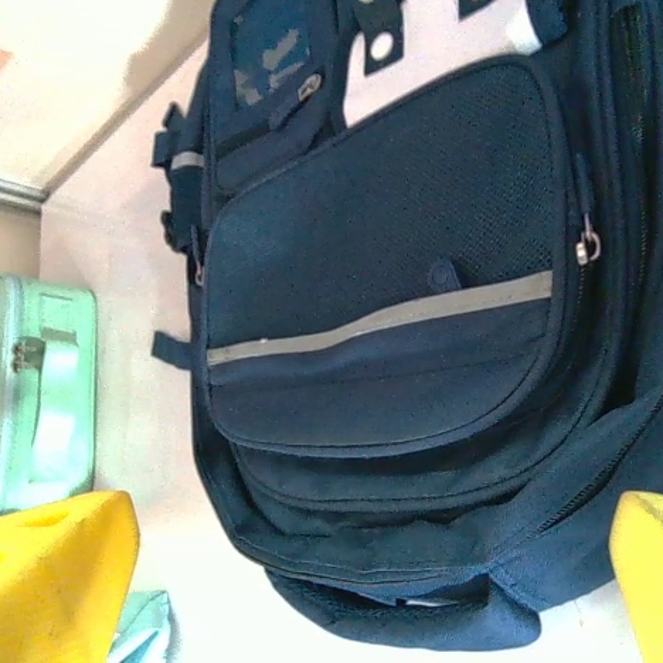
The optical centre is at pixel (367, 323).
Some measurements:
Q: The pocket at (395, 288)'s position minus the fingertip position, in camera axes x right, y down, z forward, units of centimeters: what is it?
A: (1.1, -4.9, 15.2)
